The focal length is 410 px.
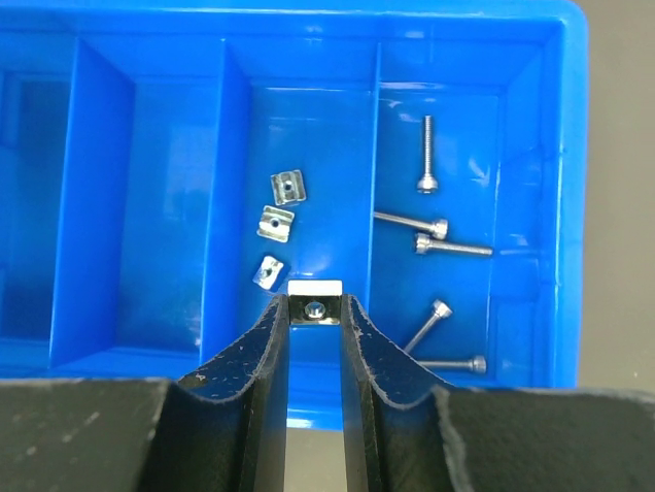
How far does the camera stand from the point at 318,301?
0.135m

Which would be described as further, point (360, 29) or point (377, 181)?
point (377, 181)

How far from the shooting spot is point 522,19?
0.599 ft

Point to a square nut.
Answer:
(313, 304)

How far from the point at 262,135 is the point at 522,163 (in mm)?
159

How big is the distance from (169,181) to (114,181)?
0.033m

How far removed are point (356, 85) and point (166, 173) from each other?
13.8 cm

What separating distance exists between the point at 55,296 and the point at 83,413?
220mm

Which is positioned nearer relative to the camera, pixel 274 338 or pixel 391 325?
pixel 274 338

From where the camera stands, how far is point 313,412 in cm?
19.6

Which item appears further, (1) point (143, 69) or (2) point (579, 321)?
(1) point (143, 69)

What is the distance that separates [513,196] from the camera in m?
0.229

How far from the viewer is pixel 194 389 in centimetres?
6.8

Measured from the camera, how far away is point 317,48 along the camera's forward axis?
0.717 ft

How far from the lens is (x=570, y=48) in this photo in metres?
0.180

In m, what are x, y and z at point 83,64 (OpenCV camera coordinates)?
(-0.136, -0.101, 0.223)

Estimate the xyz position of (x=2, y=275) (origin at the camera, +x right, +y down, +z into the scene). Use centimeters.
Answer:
(-22.3, 2.0, 27.3)

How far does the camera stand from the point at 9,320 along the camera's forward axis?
272 mm
